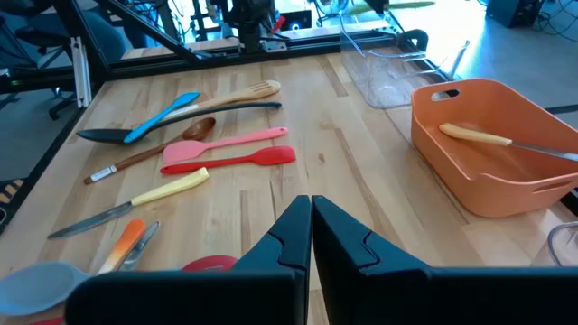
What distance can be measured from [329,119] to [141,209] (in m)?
0.33

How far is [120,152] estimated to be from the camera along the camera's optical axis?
49.6 centimetres

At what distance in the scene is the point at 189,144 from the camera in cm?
48.7

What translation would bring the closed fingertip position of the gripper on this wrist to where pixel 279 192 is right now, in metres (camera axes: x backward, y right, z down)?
(-0.301, -0.022, 0.025)

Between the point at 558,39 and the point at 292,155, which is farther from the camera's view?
the point at 558,39

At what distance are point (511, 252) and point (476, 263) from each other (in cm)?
4.5

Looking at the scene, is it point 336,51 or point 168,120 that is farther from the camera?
point 336,51

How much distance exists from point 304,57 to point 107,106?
45.9 cm

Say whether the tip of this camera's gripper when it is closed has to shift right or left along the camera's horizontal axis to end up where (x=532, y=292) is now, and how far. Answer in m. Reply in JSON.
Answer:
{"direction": "right", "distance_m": 0.019}

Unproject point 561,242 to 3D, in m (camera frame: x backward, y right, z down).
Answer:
(-0.328, 0.308, 0.092)

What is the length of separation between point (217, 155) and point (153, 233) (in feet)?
0.51

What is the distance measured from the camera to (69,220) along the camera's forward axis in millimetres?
396

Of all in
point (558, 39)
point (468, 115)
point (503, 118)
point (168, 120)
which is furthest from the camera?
point (558, 39)

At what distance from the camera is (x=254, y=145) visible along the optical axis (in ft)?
1.60

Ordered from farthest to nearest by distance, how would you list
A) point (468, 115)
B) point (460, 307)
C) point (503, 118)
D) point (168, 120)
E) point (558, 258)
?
point (168, 120)
point (468, 115)
point (503, 118)
point (558, 258)
point (460, 307)

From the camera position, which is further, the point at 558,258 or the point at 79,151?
the point at 79,151

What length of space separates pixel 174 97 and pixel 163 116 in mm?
104

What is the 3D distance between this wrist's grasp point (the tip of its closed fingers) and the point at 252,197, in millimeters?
306

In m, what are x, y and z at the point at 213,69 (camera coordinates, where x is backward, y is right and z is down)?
(-0.709, -0.178, -0.220)

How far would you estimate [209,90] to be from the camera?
2.082ft

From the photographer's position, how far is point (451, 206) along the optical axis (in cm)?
37.4

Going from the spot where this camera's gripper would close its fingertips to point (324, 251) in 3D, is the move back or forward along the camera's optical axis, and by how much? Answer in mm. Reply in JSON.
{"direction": "back", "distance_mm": 23}

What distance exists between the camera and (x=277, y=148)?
0.47 m

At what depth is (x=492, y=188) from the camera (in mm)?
311

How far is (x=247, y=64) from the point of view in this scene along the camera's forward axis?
0.72 m

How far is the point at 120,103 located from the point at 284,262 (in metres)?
0.68

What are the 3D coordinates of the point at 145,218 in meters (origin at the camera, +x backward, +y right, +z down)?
(-0.393, -0.190, 0.076)
